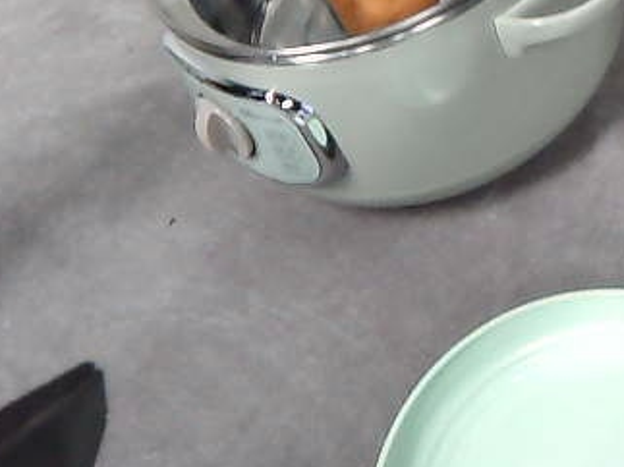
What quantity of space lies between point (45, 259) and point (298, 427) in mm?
223

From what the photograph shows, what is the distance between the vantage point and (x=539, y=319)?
0.396m

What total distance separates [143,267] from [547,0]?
28.8cm

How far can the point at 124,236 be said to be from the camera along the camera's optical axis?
0.559 meters

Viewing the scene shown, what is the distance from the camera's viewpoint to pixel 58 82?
673mm

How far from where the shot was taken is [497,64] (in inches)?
15.18

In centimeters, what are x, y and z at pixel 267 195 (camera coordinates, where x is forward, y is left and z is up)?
(53.2, 2.7, 2.3)

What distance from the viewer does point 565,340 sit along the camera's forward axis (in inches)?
15.47

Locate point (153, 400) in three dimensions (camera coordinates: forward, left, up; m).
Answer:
(0.484, 0.083, -0.088)

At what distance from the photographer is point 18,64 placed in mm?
706

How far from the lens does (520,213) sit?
17.92 inches

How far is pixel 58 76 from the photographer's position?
67.7cm

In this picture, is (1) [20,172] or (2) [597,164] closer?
(2) [597,164]

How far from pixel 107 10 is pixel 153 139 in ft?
0.536

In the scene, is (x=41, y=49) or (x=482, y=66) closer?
(x=482, y=66)

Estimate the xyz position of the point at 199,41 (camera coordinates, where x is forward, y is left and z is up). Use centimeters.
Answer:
(42.3, 5.4, 9.3)

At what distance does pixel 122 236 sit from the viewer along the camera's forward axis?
22.04 inches

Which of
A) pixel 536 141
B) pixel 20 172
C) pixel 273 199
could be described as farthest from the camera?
pixel 20 172

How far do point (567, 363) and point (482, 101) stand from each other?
4.98 inches

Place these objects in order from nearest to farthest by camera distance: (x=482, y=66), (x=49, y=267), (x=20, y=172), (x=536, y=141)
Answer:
(x=482, y=66), (x=536, y=141), (x=49, y=267), (x=20, y=172)

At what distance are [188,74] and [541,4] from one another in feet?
0.594

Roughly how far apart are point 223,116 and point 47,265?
7.70 inches
